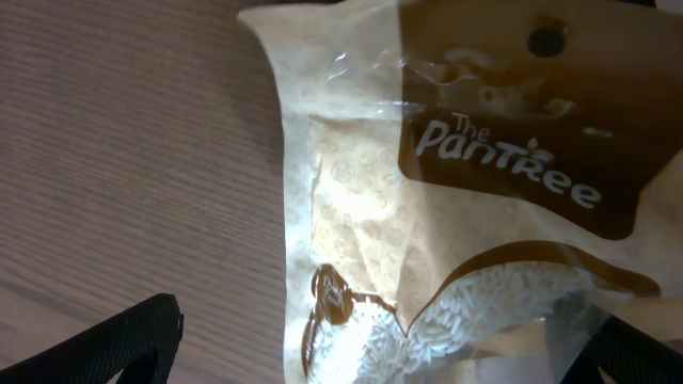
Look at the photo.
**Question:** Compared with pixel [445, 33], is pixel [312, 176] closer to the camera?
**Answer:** no

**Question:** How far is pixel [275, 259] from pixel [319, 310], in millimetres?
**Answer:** 31 mm

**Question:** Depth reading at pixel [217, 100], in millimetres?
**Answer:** 139 mm

